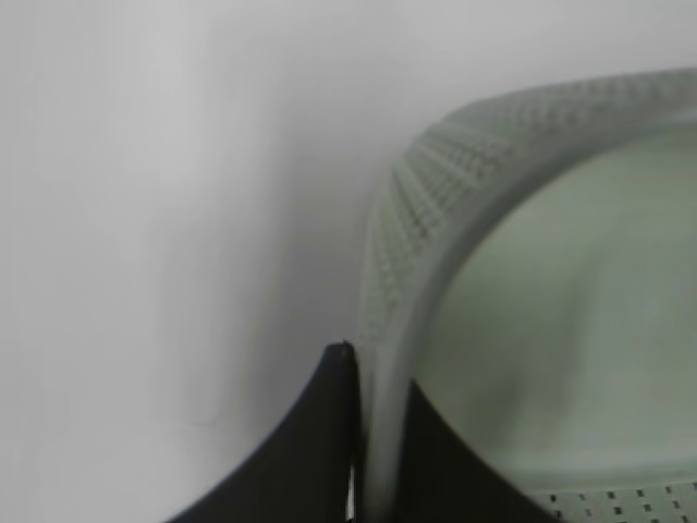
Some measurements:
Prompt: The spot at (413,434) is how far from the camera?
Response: 0.082m

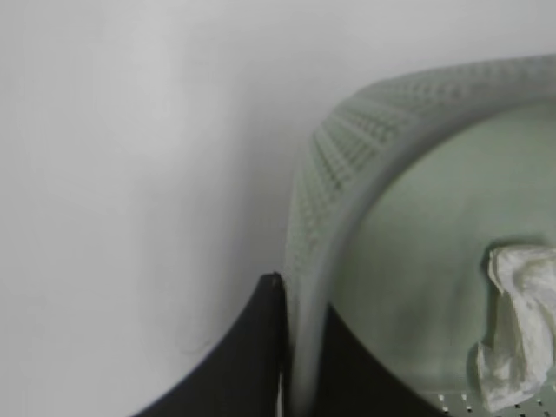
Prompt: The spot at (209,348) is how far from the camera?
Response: 0.258m

